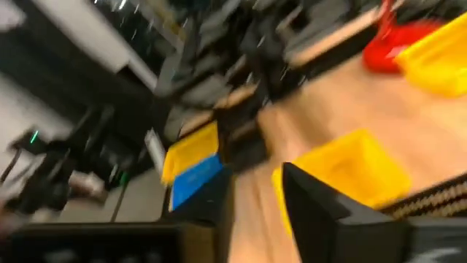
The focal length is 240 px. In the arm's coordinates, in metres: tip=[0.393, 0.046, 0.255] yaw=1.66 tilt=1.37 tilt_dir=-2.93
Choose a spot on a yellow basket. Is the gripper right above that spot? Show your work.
Yellow basket: pixel (349, 164)
Spot straight below the gripper: below the image
Gap right in the image: about 0.053 m
Gap up in the image: about 0.208 m
Image right, in the arm's axes = (cos(yaw), sin(yaw)) = (cos(1.66), sin(1.66)) = (-0.089, 0.996)
Image up, in the arm's axes = (-sin(yaw), cos(yaw)) = (-0.996, -0.089)
Move = gap right * image right + gap up * image up = 0.053 * (-0.089, 0.996) + 0.208 * (-0.996, -0.089) = (-0.212, 0.034) m
New position = tip + move = (0.393, 0.046) + (-0.212, 0.034) = (0.181, 0.080) m
Length of the move = sqrt((-0.212)^2 + 0.034^2) = 0.215 m
Lined up (within 0.02 m)? 0.215 >= 0.02, so no
